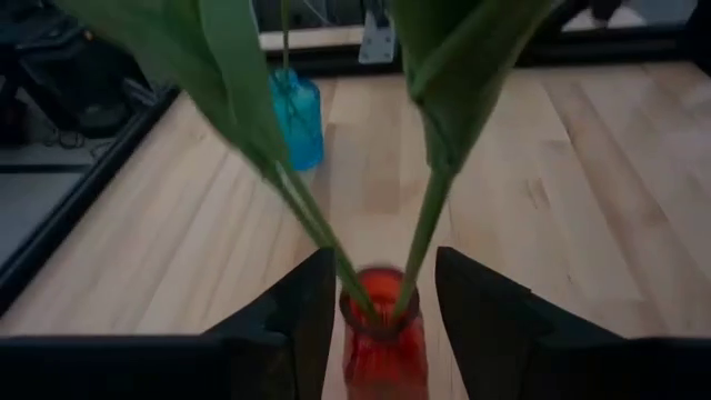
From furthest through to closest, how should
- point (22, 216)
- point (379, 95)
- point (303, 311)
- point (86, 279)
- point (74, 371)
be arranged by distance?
point (22, 216), point (379, 95), point (86, 279), point (303, 311), point (74, 371)

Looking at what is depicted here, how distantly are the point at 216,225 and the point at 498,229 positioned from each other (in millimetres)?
268

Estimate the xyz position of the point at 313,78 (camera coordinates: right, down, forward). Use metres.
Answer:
(-0.066, -0.186, 0.538)

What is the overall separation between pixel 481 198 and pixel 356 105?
0.219m

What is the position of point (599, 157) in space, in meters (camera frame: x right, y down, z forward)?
(0.246, -0.047, 0.364)

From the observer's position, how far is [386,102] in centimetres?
47.3

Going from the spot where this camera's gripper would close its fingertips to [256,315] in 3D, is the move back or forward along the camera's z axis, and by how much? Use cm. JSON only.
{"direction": "back", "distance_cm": 4.5}

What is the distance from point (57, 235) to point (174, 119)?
0.699 feet

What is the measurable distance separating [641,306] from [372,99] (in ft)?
1.186

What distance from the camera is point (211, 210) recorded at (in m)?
0.372

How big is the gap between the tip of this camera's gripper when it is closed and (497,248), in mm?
223

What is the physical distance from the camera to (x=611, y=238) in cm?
29.9

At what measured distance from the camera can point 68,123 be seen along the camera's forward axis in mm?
2036

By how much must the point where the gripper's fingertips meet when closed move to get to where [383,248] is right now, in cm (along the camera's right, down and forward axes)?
(1.3, 2.1, 20.8)

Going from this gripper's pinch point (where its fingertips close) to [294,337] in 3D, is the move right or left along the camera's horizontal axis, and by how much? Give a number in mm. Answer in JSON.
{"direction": "left", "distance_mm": 21}

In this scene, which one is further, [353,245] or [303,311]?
[353,245]

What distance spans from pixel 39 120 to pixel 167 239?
8.640ft

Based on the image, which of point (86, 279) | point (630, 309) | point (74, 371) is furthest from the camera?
point (86, 279)

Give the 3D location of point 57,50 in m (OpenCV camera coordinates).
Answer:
(-1.426, -0.723, 1.689)

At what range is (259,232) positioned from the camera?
0.343m

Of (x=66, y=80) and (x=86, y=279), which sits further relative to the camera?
(x=66, y=80)

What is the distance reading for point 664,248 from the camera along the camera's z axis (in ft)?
0.941

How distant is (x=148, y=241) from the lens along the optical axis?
35.1cm

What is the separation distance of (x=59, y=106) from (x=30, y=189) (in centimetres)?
49.7

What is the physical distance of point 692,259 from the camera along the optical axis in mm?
278

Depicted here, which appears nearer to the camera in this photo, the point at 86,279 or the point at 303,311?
the point at 303,311

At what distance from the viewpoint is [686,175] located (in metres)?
0.336
